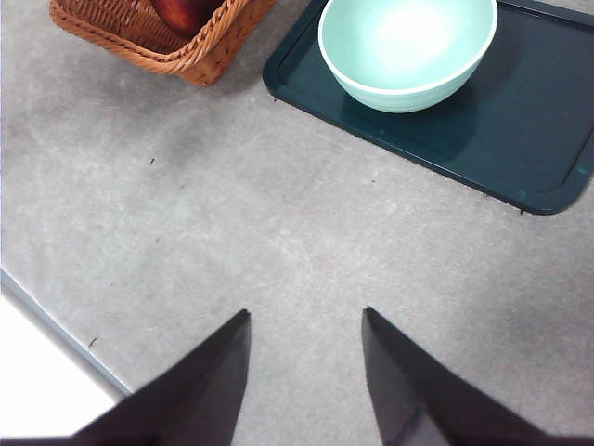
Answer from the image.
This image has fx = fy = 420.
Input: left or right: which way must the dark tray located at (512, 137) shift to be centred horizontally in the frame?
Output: left
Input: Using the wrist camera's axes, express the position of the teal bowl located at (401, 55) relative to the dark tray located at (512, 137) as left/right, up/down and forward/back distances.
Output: 7 cm to the left; 7 cm up; 4 cm forward
